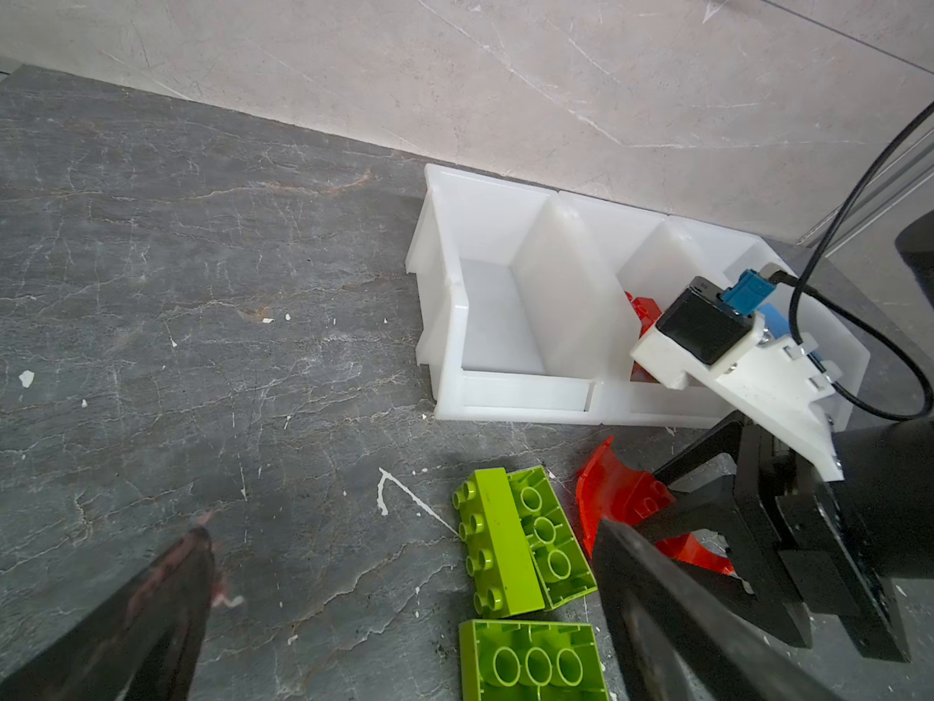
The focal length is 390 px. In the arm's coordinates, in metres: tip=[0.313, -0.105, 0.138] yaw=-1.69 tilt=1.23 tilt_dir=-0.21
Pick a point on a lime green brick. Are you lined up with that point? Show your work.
Lime green brick: pixel (560, 558)
Going straight down, the gripper lands at: (341, 641)
Error right in the image ≈ 0.113 m
Error up in the image ≈ 0.034 m
Image right, in the arm's axes = (cos(yaw), sin(yaw)) = (cos(-1.69), sin(-1.69)) = (-0.119, -0.993)
Image up, in the arm's axes = (-sin(yaw), cos(yaw)) = (0.993, -0.119)
Move = error right × image right + error up × image up = 0.113 × (-0.119, -0.993) + 0.034 × (0.993, -0.119) = (0.020, -0.116) m
New position = tip + move = (0.313, -0.105) + (0.020, -0.116) = (0.333, -0.221) m
Distance to move = √(0.020² + (-0.116)²) = 0.118 m
Lined up (within 0.02 m)? 0.118 ≥ 0.02, so no
